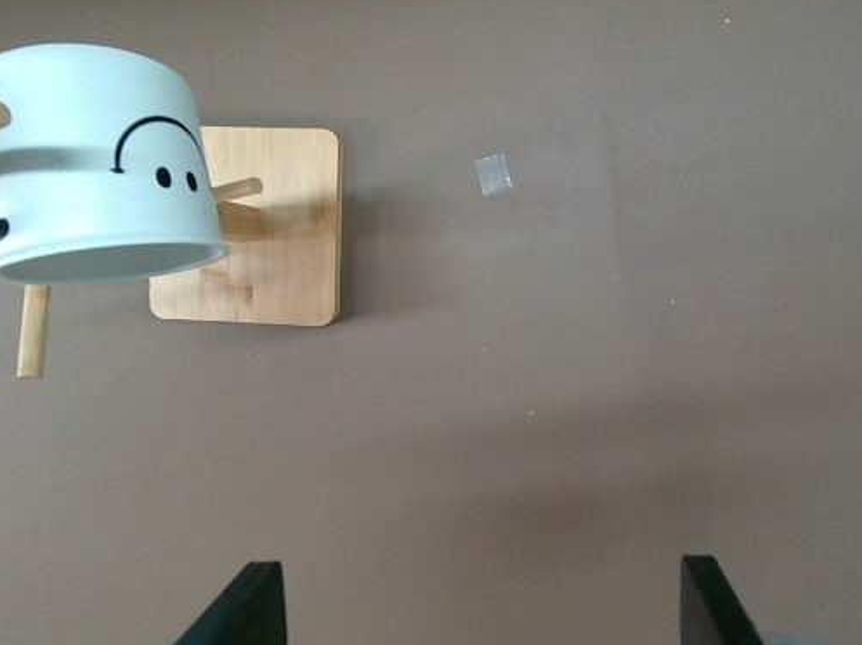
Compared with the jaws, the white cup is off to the left.
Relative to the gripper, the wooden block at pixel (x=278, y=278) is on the left.
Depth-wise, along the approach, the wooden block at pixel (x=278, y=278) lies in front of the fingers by 39.5 cm.
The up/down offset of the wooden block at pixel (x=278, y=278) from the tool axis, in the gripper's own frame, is 6.2 cm up.
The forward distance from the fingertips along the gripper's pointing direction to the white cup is 11.6 cm.
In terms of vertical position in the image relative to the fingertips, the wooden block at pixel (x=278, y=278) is further up.
